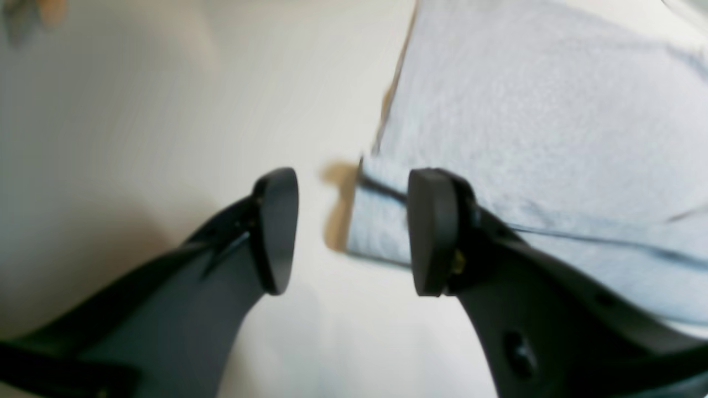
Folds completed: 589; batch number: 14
Prompt: For this photo, is the cloth at (x=381, y=221) or the point at (x=687, y=33) closer to the camera? Answer in a sentence.
Response: The cloth at (x=381, y=221) is closest.

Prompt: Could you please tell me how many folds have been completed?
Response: 589 folds have been completed.

Prompt: Okay, how far behind the point at (x=233, y=139) does the point at (x=496, y=33) sit (centimeters)? Round it. Answer in a sentence.
Response: That's about 7 cm.

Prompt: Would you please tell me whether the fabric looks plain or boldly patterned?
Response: The fabric looks plain, without any bold pattern.

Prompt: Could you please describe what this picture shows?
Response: Two black gripper fingers reach over a pale surface toward a folded, light blue-grey piece of fabric that looks blurry.

